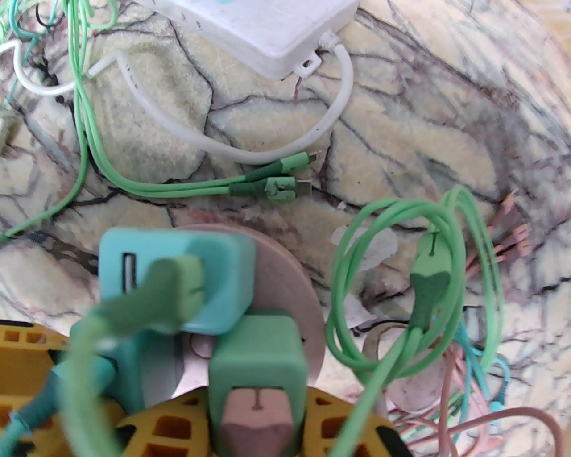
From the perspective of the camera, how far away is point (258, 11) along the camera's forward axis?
11.6cm

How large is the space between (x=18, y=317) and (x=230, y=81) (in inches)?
8.42

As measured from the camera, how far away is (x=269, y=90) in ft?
0.482

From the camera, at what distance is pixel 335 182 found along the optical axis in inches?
5.76

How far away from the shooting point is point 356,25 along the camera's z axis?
5.71 inches

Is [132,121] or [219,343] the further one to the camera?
[132,121]

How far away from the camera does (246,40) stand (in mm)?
118

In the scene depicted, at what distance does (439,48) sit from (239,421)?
0.228 metres

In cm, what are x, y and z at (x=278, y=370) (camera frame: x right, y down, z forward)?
(0.5, 3.3, 6.6)

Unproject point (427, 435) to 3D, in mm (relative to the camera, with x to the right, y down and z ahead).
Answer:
(121, 145, 144)

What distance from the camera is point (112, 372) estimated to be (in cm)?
7.0

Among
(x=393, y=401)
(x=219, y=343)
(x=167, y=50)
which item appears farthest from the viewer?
(x=167, y=50)

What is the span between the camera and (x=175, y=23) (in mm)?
148

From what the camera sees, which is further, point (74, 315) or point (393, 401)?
point (74, 315)

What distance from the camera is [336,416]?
69 millimetres

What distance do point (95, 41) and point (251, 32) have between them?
0.398 ft

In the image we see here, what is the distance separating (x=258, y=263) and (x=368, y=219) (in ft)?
0.227

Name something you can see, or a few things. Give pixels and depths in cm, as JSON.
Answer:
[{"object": "light blue plug", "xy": [229, 280], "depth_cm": 7.4}, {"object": "round pink socket", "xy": [285, 285], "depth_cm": 10.9}, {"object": "white power strip", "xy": [267, 36], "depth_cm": 11.7}, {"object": "green plug", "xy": [256, 352], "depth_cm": 7.0}]
